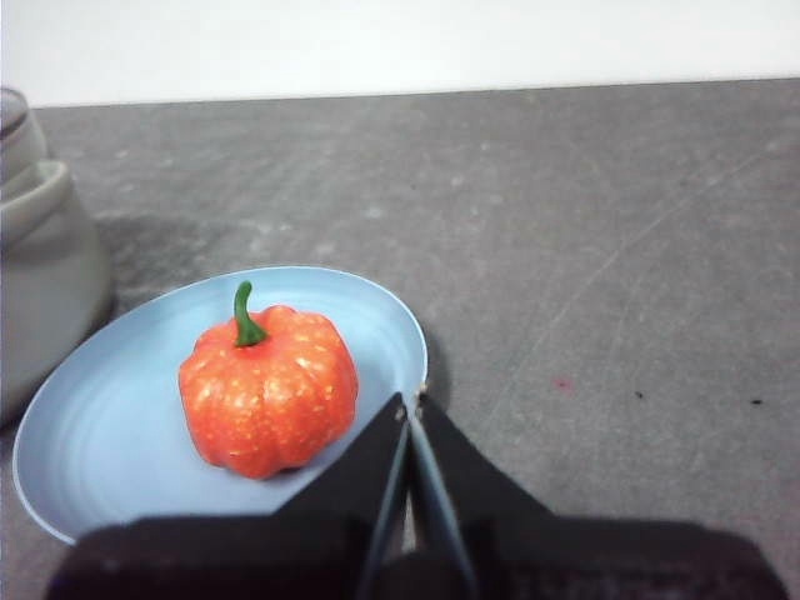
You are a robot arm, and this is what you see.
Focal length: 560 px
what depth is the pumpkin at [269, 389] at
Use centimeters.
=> 23.3
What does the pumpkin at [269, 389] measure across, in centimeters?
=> 7.4
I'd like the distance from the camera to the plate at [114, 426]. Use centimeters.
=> 29.6
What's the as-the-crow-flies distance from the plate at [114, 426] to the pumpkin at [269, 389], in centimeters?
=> 11.9
